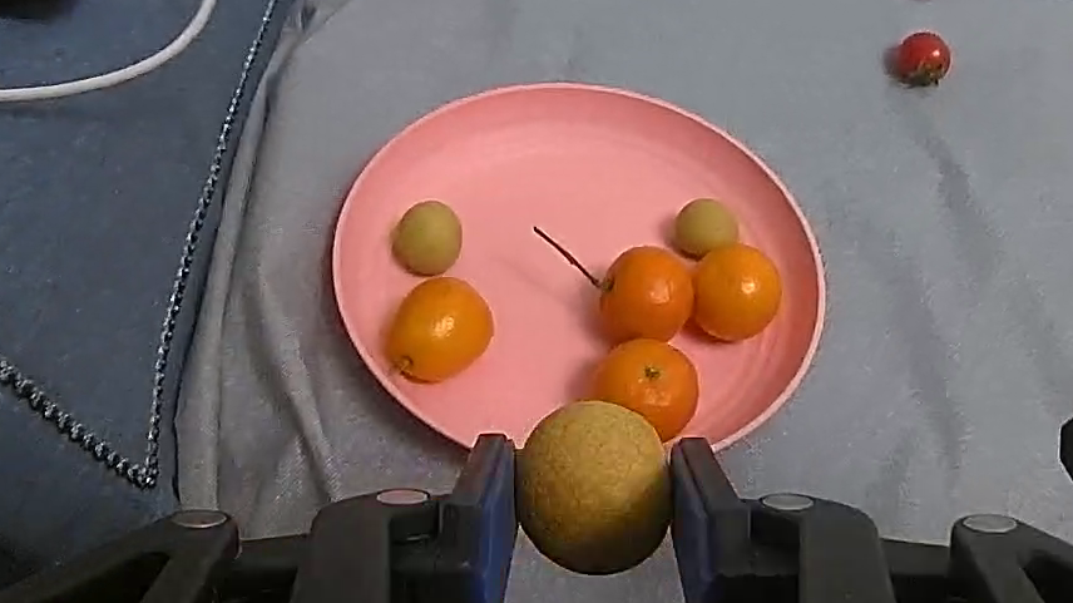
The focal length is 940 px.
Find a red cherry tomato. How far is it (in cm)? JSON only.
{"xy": [919, 59], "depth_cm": 51.0}
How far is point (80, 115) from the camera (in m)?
0.252
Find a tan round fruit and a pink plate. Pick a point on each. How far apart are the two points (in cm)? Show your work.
Tan round fruit: at (592, 460), depth ≈ 13.2 cm
Pink plate: at (598, 167), depth ≈ 42.7 cm
Offset in the image plane ≈ 6.3 cm
Depth offset = 42.7 - 13.2 = 29.5 cm
Distance = √(offset in the image plane² + depth offset²) = √(6.3² + 29.5²) = 30.2 cm
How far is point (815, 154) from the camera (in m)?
0.470
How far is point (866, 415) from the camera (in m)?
0.369
